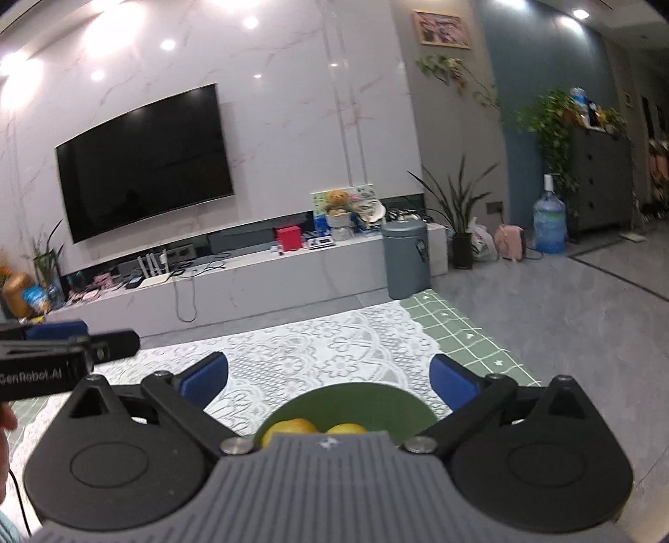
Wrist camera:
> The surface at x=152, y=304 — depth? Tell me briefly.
The depth of the surface at x=152, y=304 is 1.64 meters.
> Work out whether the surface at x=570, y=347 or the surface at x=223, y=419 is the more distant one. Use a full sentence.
Comparing the surface at x=223, y=419 and the surface at x=570, y=347, the more distant object is the surface at x=570, y=347.
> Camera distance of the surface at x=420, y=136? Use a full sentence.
The distance between the lens and the surface at x=420, y=136 is 1.85 meters.
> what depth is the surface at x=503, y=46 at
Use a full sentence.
The photo places the surface at x=503, y=46 at a depth of 1.68 meters.
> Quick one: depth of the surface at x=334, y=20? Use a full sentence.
As far as I can tell, the surface at x=334, y=20 is 1.51 meters from the camera.
